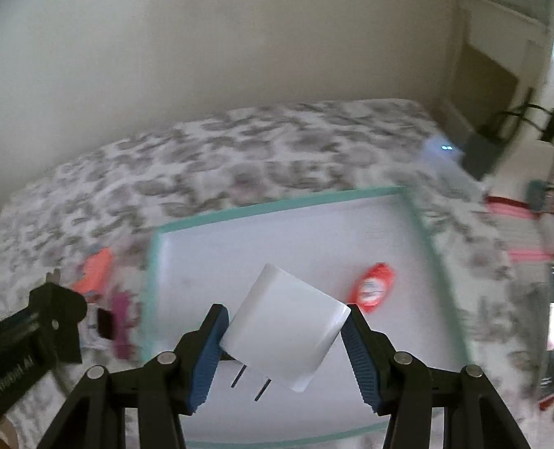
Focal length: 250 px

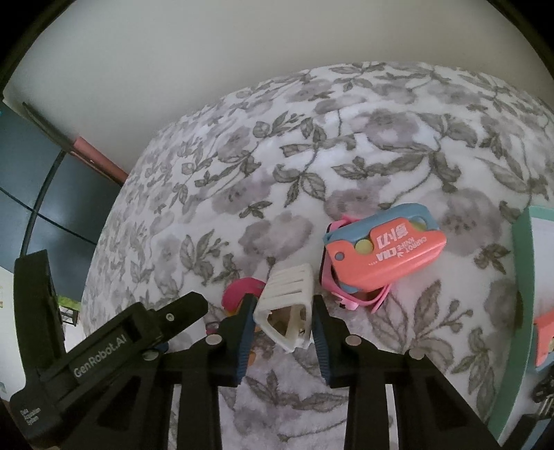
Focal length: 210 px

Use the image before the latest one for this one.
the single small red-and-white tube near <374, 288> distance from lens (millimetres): 216
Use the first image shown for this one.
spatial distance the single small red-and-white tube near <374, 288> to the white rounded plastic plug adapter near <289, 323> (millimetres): 148
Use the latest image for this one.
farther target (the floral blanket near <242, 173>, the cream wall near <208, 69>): cream wall
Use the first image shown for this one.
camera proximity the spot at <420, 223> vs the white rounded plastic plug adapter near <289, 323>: white rounded plastic plug adapter near <289, 323>
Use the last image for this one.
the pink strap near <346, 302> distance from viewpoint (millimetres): 132
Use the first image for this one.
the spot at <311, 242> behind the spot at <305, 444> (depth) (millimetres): 123
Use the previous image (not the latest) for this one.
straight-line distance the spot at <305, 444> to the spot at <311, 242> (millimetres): 207
